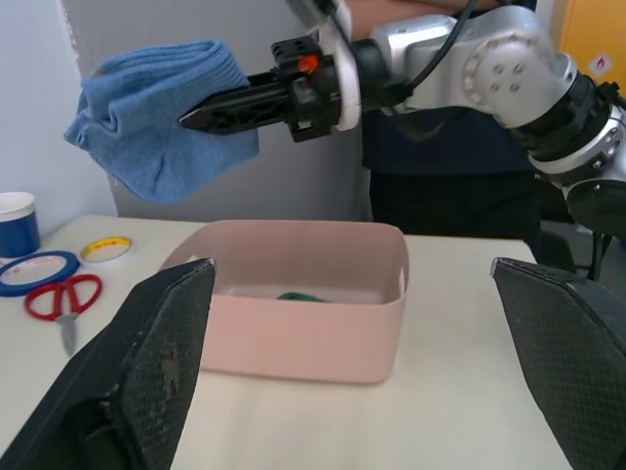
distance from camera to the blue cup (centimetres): 60.7
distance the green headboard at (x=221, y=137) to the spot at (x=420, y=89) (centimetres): Green headboard not visible
